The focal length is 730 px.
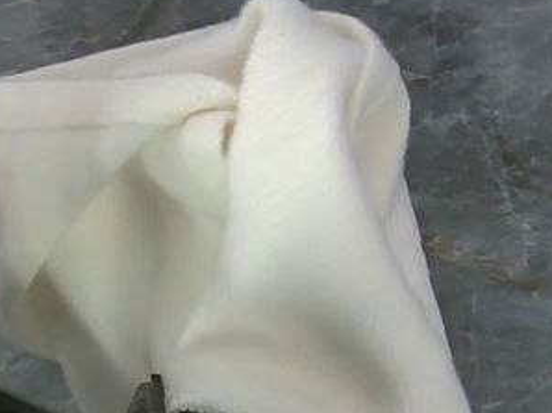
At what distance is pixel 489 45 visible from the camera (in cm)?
13.5

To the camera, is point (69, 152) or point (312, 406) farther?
point (69, 152)

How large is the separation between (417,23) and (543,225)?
43mm

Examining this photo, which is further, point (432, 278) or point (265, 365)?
point (432, 278)

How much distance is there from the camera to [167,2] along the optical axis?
0.152 metres

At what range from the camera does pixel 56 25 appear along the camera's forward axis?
0.161m

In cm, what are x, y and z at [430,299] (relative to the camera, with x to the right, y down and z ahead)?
(3.0, 1.8, 14.4)

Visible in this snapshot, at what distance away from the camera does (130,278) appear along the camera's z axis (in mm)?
151

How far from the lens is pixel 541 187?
137mm

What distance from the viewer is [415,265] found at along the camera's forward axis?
0.465 ft

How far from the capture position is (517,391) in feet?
0.479

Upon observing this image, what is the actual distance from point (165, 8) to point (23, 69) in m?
0.039

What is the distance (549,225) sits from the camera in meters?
0.138

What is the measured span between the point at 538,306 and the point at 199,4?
0.288 ft

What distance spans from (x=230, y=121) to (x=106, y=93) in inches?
1.08

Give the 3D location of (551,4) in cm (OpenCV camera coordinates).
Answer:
(4.5, -3.3, 13.0)

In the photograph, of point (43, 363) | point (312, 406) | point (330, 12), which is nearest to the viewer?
point (312, 406)

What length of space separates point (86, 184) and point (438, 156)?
0.068 m

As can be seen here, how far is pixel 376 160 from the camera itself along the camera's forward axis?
0.432 feet

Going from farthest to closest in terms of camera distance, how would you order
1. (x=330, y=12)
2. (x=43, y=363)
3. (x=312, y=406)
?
(x=43, y=363)
(x=330, y=12)
(x=312, y=406)

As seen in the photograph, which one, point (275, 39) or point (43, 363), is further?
point (43, 363)

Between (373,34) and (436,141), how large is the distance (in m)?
0.023

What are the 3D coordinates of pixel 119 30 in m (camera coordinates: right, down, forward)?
(-0.033, -0.037, 0.157)
